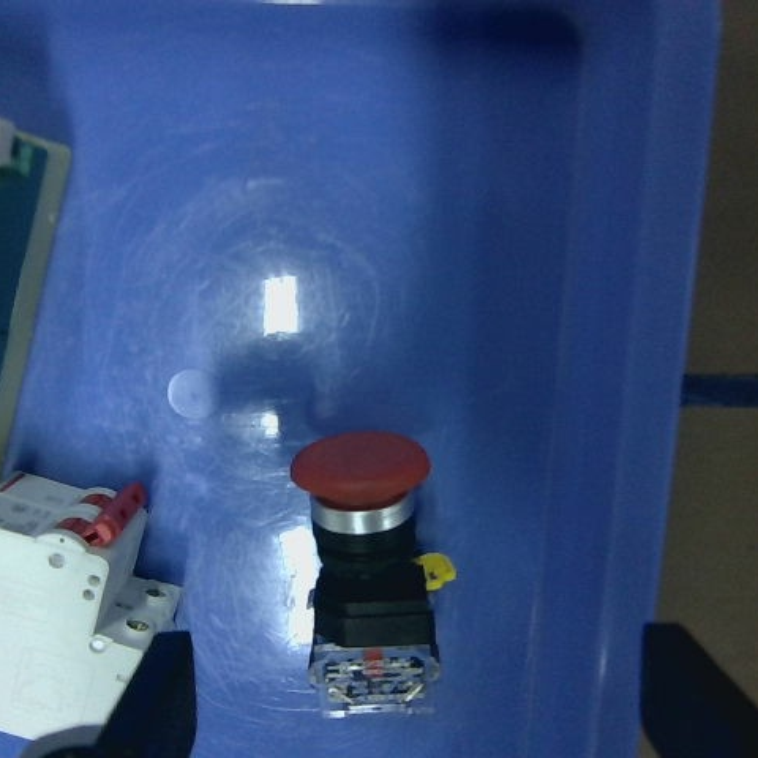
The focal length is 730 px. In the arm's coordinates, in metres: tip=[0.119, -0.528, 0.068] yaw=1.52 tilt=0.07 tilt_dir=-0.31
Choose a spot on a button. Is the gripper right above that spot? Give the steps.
Button: pixel (363, 569)
Spot straight below the gripper: (403, 560)
Offset right in the image ≈ -0.011 m
Offset up in the image ≈ -0.002 m
Image right, in the arm's axes = (cos(yaw), sin(yaw)) = (cos(1.52), sin(1.52)) = (0.051, 0.999)
Image up, in the arm's axes = (-sin(yaw), cos(yaw)) = (-0.999, 0.051)
Move = offset right × image right + offset up × image up = -0.011 × (0.051, 0.999) + (-0.002) × (-0.999, 0.051) = (0.001, -0.011) m
New position = tip + move = (0.119, -0.528) + (0.001, -0.011) = (0.120, -0.539) m
Distance to move = √(0.001² + (-0.011)²) = 0.011 m
Lined up (within 0.02 m)? 0.011 < 0.02, so yes
